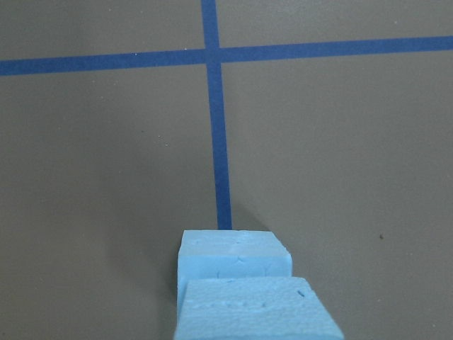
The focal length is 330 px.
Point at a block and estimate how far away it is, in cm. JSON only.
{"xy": [250, 308], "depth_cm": 12.3}
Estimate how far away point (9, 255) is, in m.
0.223
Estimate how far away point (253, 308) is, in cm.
12.3
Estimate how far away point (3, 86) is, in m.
0.217
